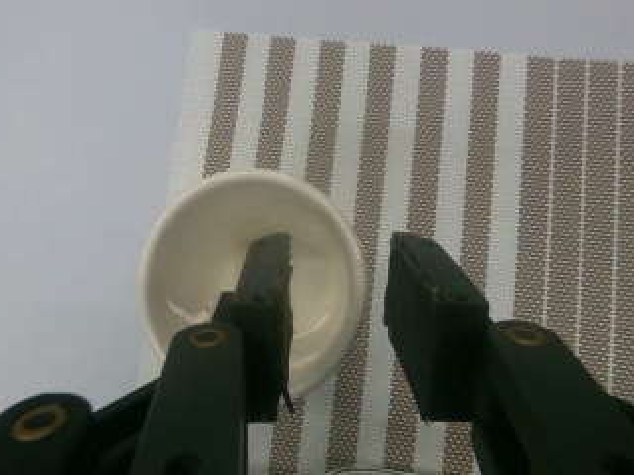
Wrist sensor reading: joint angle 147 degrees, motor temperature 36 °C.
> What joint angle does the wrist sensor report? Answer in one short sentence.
The wrist sensor reports a joint angle of 147 degrees.
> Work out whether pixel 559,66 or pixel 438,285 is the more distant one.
pixel 559,66
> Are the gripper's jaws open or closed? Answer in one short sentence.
The gripper's jaws are open.
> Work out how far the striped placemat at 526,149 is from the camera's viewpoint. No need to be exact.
~18 centimetres
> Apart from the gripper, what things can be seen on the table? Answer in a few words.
A bowl and a striped placemat.
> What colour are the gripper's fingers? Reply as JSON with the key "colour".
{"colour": "black"}
